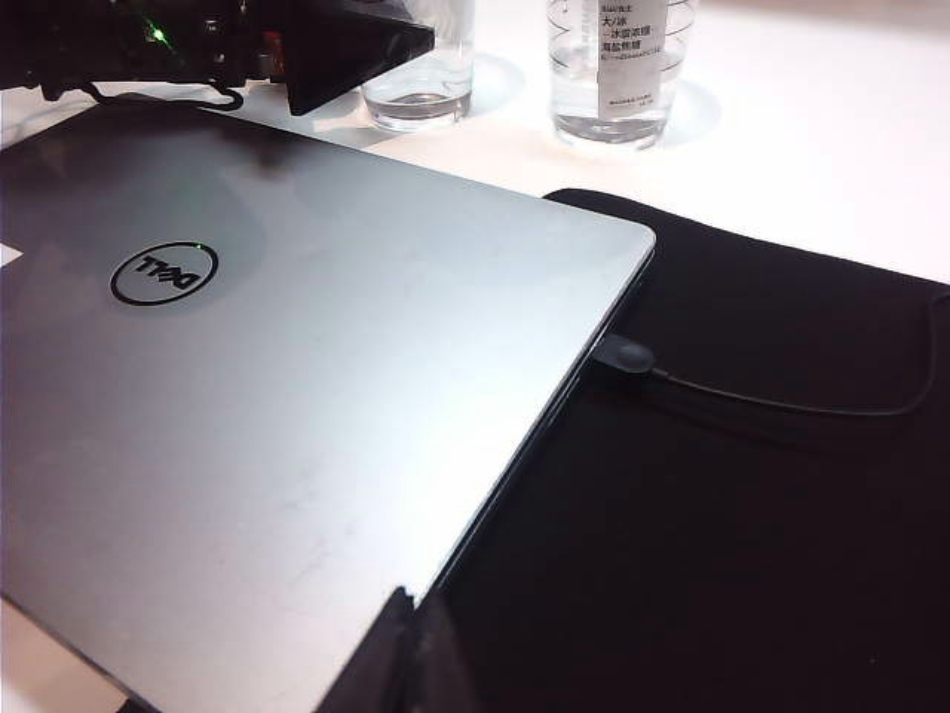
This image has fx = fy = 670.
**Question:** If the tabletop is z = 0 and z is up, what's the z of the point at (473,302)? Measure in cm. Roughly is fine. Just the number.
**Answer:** 2

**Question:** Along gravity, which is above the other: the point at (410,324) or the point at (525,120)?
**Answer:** point at (410,324)

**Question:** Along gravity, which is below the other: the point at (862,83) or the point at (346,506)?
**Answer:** point at (862,83)

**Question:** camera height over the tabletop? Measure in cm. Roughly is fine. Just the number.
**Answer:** 18

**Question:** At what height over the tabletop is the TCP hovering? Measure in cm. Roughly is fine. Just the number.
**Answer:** 9

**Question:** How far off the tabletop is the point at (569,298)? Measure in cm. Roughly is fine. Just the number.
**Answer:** 2

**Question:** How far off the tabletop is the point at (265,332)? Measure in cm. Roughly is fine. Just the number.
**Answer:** 2

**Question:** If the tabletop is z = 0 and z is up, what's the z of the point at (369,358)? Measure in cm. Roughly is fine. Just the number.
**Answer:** 2

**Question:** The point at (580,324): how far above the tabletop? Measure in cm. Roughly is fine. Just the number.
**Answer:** 2

